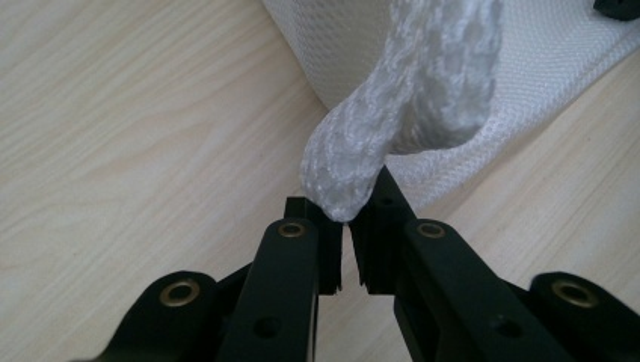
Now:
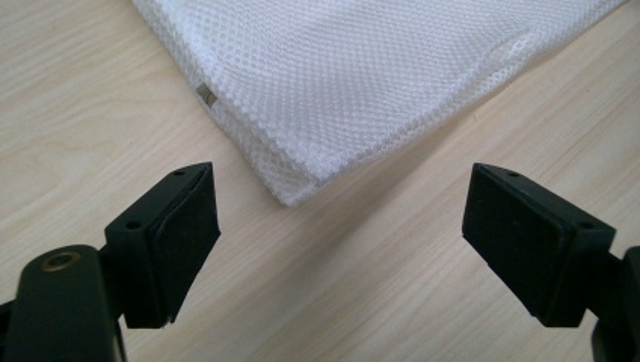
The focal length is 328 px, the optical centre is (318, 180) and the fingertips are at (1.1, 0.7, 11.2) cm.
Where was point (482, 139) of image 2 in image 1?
[474, 209]
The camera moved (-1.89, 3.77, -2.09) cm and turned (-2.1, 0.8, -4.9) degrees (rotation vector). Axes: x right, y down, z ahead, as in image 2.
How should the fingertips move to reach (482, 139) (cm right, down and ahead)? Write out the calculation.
In image 1: (474, 209)
Lens distortion: small
Corrected for the turn = (474, 209) rotated by (2.1, -0.8, 4.9) degrees = (465, 210)
Disparity in y = 210 - 139 = 71 px
Pixels from centre = 210 - 180 = 30 px
Depth = (focal length * move down - pixels from centre * move ahead) / disparity = (328 * 3.77 - 30 * (-2.09)) / 71 = (1236.56 - (-62.7)) / 71 = 1299.26 / 71 = 18.3 cm
Right of the camera = (x - centre x) * depth / focal length = (482 - 318) * 18.3 / 328 = 9.2 cm
Down from the camera = (y - centre y) * depth / focal length = (139 - 180) * 18.3 / 328 = -2.3 cm
From the fingertips = (right, down, depth) - fingertips = (9.2, -2.3, 18.3) - (1.1, 0.7, 11.2) = (8.1, -3.0, 7.1) cm
Between the fingers? no
